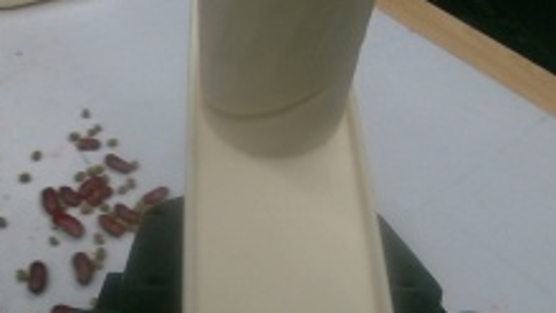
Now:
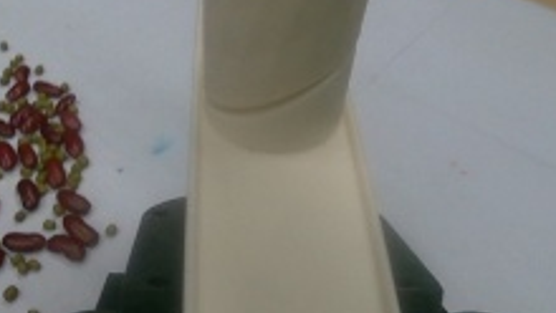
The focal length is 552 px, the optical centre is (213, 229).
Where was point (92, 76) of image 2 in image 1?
[161, 158]
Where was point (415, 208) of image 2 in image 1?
out of view
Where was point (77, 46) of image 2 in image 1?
[152, 123]
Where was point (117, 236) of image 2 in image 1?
out of view
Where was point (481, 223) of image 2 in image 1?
out of view
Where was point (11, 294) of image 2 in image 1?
out of view
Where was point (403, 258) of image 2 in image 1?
on the gripper
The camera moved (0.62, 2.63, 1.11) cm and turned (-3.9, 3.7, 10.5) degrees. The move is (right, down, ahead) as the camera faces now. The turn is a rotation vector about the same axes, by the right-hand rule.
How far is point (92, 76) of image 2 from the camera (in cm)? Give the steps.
Match in image 1: (161, 158)
Lens distortion: small
With the camera's turn undone = (161, 158) rotated by (3.9, -3.7, -10.5) degrees = (108, 133)
Shift in y = 133 - 76 = 57 px
Pixels from centre = 133 - 229 = -96 px
Depth = (focal length * move down - pixels from centre * move ahead) / shift = (552 * 2.63 - (-96) * 1.11) / 57 = (1451.76 - (-106.56)) / 57 = 1558.32 / 57 = 27.3 cm
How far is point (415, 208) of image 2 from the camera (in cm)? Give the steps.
Match in image 1: out of view, so can't triangulate
Depth: about 24.0 cm
